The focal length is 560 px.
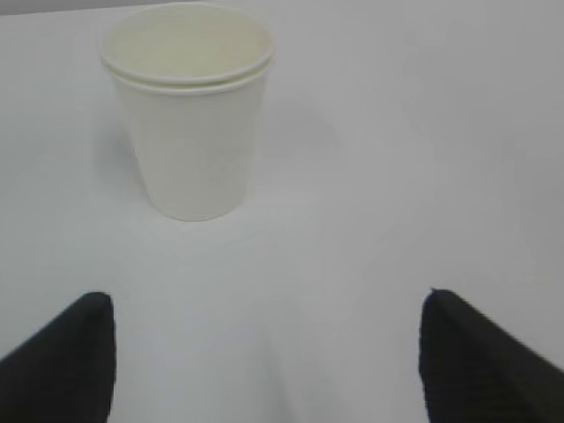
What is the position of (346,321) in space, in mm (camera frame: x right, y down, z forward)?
(27, 46, 240)

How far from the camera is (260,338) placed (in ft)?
0.761

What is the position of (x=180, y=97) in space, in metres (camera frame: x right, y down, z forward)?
(-0.040, -0.045, 0.218)

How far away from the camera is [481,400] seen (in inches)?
3.55

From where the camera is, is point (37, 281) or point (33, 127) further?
point (33, 127)

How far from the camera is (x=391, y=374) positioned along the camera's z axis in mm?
224

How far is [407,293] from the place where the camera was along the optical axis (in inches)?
9.93

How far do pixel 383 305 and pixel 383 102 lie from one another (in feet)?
0.519

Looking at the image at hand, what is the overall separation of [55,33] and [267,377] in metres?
0.312

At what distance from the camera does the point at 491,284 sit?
10.17 inches

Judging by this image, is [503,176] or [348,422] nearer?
[348,422]

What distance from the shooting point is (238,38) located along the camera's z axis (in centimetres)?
25.6

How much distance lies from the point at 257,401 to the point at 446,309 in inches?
4.94

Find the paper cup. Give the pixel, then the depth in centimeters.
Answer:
(190, 113), 22.5 centimeters

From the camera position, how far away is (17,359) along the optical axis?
0.280 ft

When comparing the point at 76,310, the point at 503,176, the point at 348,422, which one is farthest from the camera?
the point at 503,176

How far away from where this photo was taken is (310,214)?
285 mm

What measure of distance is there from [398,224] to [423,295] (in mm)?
44
